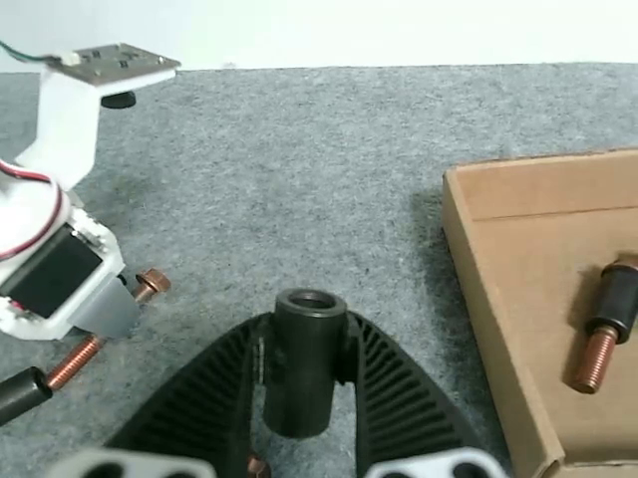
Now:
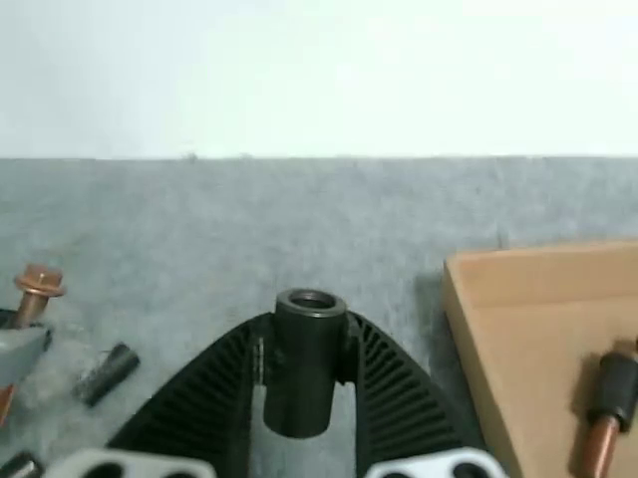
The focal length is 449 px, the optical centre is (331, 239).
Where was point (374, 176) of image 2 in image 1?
[368, 86]
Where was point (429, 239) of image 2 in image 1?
[426, 153]
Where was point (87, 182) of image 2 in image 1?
hidden
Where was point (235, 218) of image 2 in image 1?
[219, 133]
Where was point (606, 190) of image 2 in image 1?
[616, 99]
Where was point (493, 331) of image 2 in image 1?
[492, 245]
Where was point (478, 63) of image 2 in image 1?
out of view
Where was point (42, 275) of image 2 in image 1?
moved
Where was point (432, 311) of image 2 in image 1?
[428, 226]
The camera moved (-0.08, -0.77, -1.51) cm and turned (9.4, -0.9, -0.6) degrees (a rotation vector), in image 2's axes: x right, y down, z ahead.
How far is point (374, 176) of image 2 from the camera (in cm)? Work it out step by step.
Match in image 1: (368, 86)
Lens distortion: small
With the camera's turn undone = (368, 86) rotated by (-9.4, 0.9, 0.6) degrees = (375, 165)
Disparity in y = 165 - 176 = -11 px
Pixels from centre = 165 - 239 = -74 px
Depth = (focal length * move down - pixels from centre * move ahead) / disparity = (449 * (-0.77) - (-74) * (-1.51)) / (-11) = (-345.73 - 111.74) / (-11) = -457.47 / (-11) = 41.6 cm
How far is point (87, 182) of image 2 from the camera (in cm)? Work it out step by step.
Match in image 1: hidden, so can't triangulate
Estimated depth ≈ 45.4 cm
